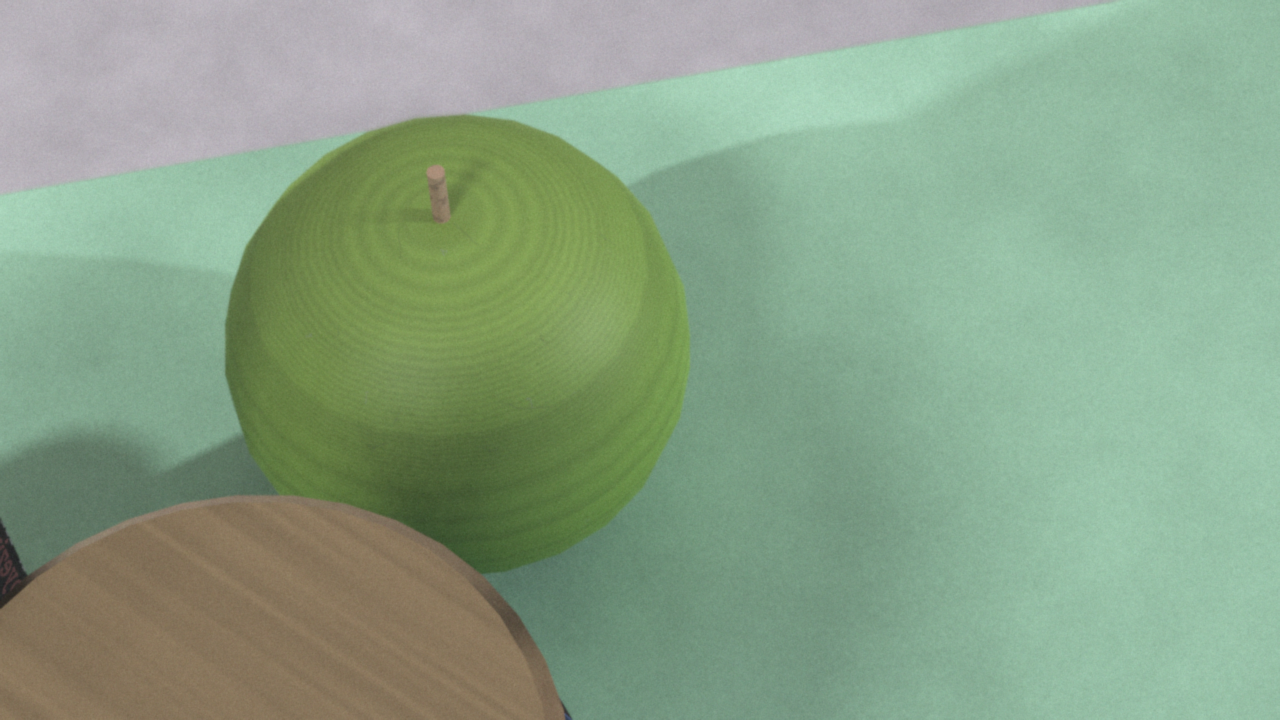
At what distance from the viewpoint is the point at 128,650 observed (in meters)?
0.234

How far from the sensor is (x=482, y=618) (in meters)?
0.235

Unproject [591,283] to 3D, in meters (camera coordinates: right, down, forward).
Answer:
(-0.007, -0.011, 0.343)

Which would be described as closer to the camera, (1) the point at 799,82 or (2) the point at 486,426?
(2) the point at 486,426

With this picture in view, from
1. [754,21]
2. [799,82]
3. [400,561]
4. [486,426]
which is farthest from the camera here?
[754,21]

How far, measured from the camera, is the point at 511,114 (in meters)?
0.437

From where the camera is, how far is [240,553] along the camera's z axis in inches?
9.44

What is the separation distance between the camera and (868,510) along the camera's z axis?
0.390 m

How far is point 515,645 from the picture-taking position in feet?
0.767

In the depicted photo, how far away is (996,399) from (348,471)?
0.117 meters

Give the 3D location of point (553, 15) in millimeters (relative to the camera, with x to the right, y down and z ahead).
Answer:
(-58, -229, 1611)

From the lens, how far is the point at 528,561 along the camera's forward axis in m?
0.361

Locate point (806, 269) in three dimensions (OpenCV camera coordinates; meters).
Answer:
(0.029, -0.016, 0.417)

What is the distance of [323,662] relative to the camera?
0.764ft

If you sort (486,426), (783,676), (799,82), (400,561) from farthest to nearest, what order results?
(799,82) → (783,676) → (486,426) → (400,561)

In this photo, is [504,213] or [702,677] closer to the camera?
[504,213]

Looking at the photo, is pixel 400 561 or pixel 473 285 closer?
pixel 400 561

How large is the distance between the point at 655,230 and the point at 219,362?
88 millimetres

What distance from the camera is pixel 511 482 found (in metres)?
0.342

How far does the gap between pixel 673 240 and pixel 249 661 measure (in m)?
0.199

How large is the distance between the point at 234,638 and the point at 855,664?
0.522 feet

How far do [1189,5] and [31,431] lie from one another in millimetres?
222
